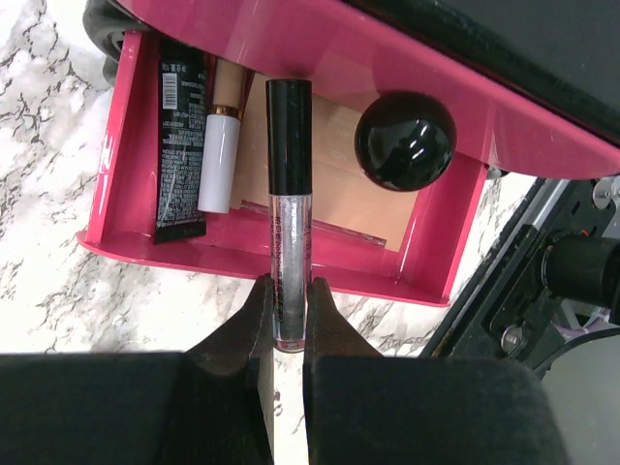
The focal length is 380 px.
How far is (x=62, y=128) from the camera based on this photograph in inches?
8.19

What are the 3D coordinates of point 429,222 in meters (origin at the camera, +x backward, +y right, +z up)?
(-0.213, 0.065, 0.008)

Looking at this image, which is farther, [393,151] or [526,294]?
[526,294]

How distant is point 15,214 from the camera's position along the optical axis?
204mm

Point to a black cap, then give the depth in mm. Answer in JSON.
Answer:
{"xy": [289, 190], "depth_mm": 120}

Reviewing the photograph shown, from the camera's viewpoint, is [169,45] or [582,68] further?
[169,45]

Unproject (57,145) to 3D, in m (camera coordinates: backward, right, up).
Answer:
(-0.208, -0.142, 0.051)

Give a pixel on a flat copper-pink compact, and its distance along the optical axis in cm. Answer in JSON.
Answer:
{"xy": [339, 174], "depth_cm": 18.5}

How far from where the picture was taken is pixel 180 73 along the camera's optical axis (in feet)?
0.478

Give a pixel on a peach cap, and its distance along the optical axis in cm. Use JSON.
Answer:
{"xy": [221, 155], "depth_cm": 15.7}

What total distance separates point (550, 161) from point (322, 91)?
90mm

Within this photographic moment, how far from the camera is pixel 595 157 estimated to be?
12.6 cm

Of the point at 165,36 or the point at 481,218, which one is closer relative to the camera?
the point at 165,36

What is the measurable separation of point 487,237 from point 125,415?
1.184 feet

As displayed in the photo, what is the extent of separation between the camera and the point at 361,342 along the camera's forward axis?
0.275 feet

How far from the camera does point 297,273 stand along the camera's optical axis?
5.08 inches

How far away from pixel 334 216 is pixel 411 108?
0.087 m

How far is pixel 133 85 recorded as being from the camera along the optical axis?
13.2 centimetres

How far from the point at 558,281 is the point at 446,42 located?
342mm

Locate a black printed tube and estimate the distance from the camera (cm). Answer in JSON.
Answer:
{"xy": [180, 155], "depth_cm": 15.3}

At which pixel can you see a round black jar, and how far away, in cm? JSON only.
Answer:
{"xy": [405, 140], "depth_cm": 10.8}

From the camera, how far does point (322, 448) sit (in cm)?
2.9
